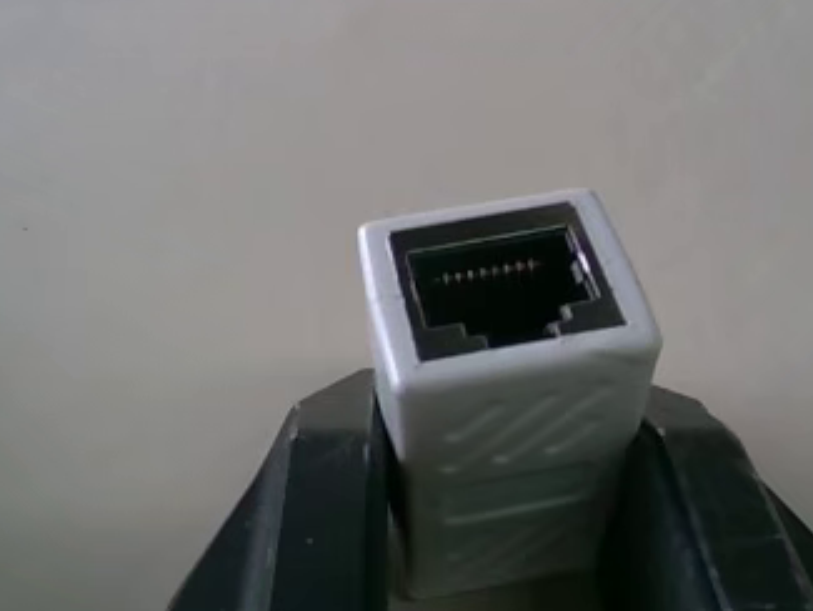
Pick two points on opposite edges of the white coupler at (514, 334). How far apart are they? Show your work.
Real span ≈ 3.4 cm
Opposite edges: (497, 205), (547, 574)
Span in the image = √((547 − 497)² + (574 − 205)²) = 372 px
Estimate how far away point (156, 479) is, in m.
0.108
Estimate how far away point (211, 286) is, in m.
0.124
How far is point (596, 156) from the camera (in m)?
0.131
